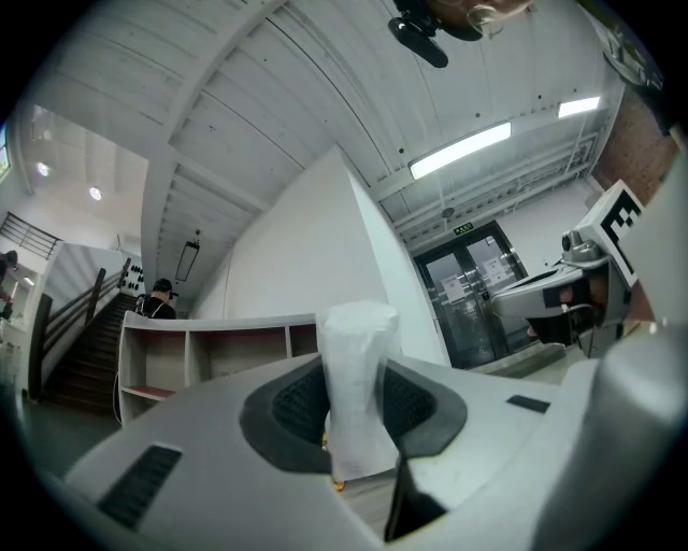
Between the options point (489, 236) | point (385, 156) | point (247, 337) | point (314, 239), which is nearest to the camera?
point (247, 337)

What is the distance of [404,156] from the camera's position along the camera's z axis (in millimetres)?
1492

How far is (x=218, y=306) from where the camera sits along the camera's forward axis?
1824 mm

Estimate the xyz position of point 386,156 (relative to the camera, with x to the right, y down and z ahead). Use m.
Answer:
(0.430, -1.250, 1.480)

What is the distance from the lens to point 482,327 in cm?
221.7

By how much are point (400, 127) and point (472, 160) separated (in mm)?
1164

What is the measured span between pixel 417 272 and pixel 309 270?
92.46 inches

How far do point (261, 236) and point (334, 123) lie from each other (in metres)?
1.29

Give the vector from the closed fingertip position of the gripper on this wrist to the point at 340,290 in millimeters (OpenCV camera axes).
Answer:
(-36, 24, 672)

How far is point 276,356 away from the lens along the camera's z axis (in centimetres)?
49.8

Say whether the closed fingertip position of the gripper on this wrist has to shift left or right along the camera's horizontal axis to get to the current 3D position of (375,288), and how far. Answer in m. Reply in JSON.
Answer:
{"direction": "right", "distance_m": 0.118}

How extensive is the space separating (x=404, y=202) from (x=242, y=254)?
2.25 metres

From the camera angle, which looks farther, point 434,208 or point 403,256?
point 434,208

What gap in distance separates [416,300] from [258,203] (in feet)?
5.89

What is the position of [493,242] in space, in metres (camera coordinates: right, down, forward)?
(2.756, -0.586, 2.381)

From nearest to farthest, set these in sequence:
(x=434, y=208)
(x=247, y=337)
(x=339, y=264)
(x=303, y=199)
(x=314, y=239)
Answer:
(x=247, y=337)
(x=339, y=264)
(x=314, y=239)
(x=303, y=199)
(x=434, y=208)

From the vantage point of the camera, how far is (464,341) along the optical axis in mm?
2327

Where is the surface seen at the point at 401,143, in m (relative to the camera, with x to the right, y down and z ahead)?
(0.569, -1.339, 1.355)

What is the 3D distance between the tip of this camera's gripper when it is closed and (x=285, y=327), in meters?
0.38

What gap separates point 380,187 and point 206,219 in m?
2.21

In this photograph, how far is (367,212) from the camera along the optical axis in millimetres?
974

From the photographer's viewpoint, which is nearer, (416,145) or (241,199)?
(416,145)

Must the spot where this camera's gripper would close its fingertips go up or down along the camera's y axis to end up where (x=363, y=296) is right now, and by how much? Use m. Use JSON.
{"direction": "down", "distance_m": 0.044}

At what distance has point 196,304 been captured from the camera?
9.710 feet

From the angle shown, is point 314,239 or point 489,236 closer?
point 314,239

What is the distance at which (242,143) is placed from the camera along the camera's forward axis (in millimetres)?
1088

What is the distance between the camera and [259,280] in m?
1.30
